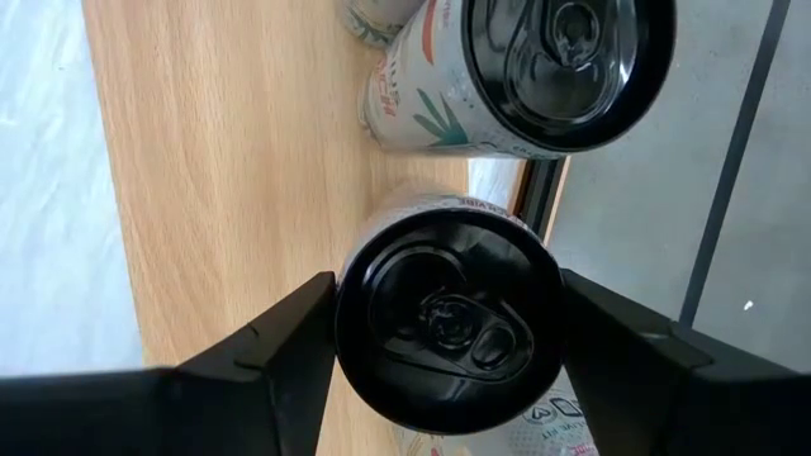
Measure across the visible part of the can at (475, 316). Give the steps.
Actual span ≈ 5.2 cm
Opposite edges: (338, 305), (563, 324)
Span in the image = √((563 - 338)² + (324 - 305)²) = 226 px
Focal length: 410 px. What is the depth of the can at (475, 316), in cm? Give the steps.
Depth = focal length × actual span / span in the image = 410 × 5.2 / 226 = 9.4 cm
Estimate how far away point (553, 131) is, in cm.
9.6
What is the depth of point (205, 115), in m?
0.215
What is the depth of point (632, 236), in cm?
135.3
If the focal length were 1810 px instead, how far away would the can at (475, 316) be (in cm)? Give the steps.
Depth = focal length × actual span / span in the image = 1810 × 5.2 / 226 = 41.6 cm
